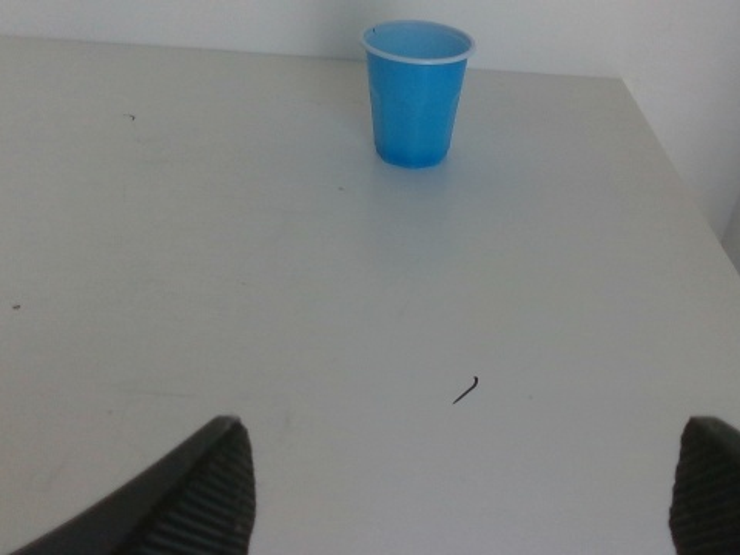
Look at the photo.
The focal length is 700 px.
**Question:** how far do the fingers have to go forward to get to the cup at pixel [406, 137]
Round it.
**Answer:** 36 cm

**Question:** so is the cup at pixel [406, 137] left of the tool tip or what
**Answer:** yes

